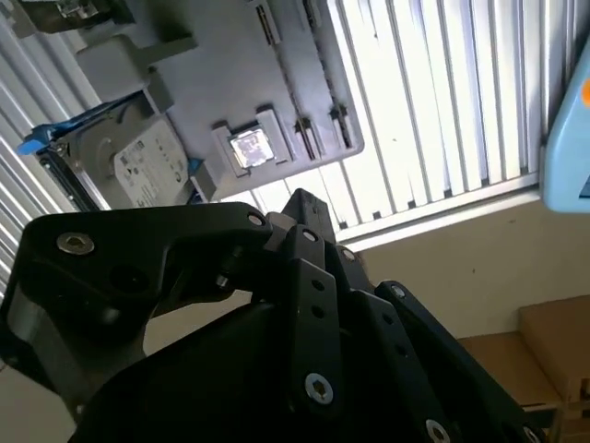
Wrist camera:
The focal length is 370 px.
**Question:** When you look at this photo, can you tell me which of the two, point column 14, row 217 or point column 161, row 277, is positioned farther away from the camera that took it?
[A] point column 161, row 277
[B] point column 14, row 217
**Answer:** [B] point column 14, row 217

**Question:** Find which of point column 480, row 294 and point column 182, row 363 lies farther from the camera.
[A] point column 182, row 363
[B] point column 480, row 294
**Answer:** [B] point column 480, row 294

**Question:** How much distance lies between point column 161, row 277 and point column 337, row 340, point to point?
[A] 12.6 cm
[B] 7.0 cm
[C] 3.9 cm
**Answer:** [C] 3.9 cm

